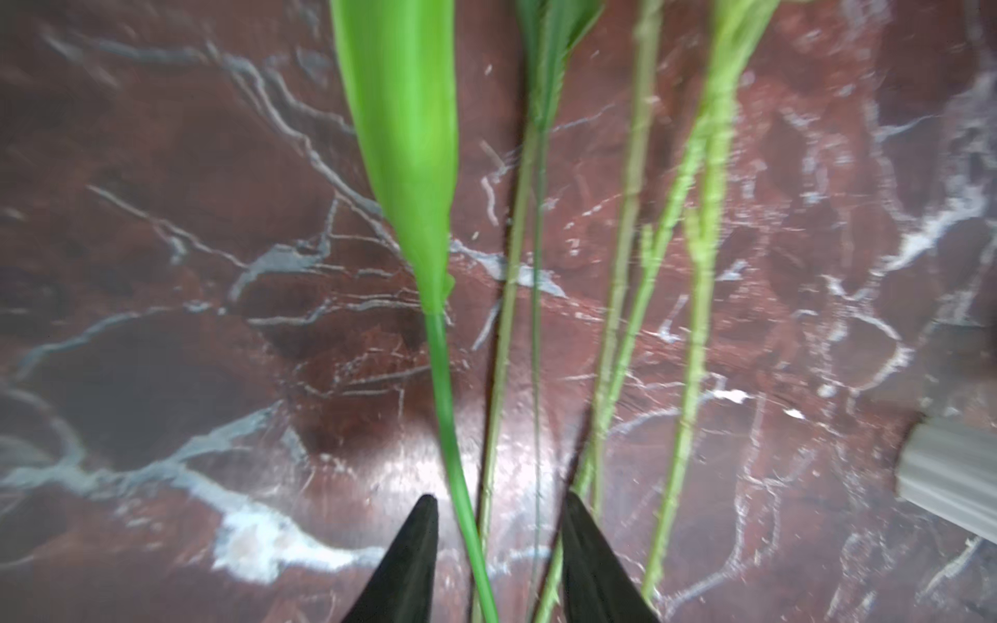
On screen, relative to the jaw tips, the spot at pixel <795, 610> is lower.
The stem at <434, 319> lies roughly 5 cm from the fingertips.
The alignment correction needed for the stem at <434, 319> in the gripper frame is 2 cm to the left and 4 cm up.
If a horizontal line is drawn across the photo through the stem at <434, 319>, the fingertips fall below it.
